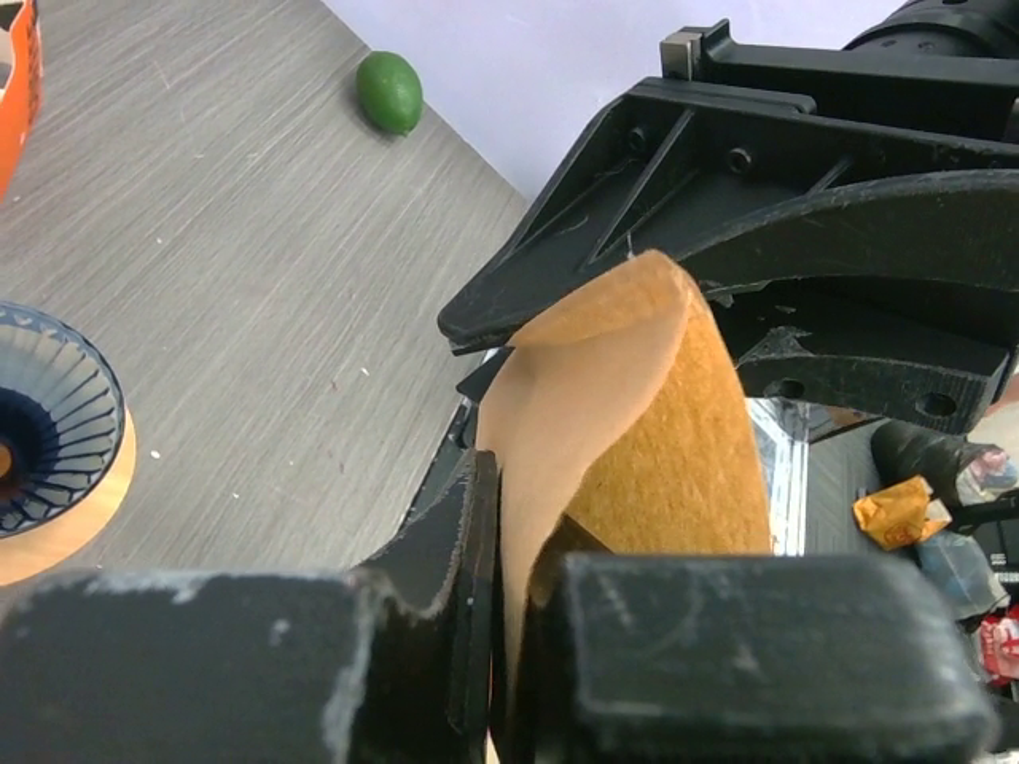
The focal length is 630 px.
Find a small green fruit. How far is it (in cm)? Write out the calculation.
Pixel: (389, 91)
Edges: (390, 51), (390, 134)
Span in pixels = 134 − 51 = 83 px
Actual span ≈ 8.2 cm
Depth = focal length × actual span ÷ span in pixels = 630 × 8.2 ÷ 83 = 62.2 cm
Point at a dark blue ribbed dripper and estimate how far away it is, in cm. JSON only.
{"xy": [48, 416], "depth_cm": 28.7}
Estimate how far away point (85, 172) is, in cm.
47.4
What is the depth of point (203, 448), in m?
0.461
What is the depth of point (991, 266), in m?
0.112
